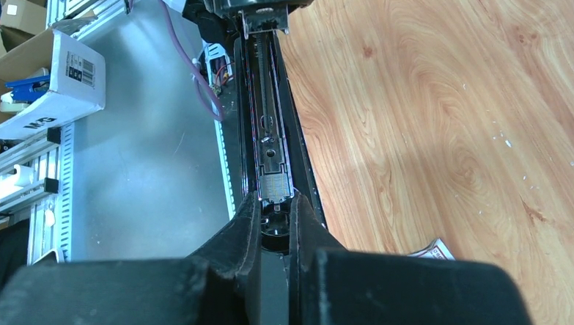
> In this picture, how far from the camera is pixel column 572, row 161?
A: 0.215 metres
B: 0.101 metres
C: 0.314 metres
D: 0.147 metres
C
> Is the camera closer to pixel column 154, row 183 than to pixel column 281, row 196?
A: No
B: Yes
A
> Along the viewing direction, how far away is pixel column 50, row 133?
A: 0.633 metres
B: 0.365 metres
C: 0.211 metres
A
